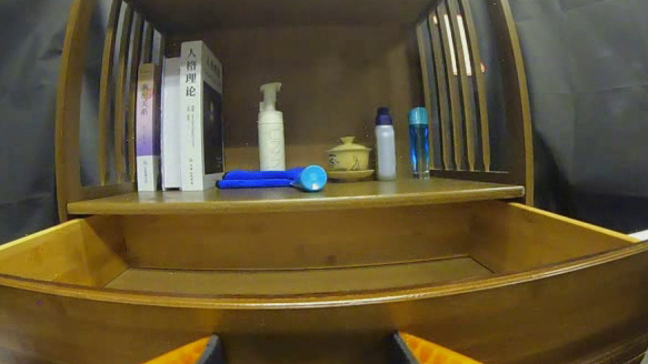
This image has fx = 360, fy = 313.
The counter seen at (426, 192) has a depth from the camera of 36.8cm.
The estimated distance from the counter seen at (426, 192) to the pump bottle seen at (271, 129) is 31.7cm.
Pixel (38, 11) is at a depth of 74.3cm.
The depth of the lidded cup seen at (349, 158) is 58.8cm.
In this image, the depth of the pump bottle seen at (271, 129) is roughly 59.3cm.
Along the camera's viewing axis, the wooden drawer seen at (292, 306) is 14.1cm out.
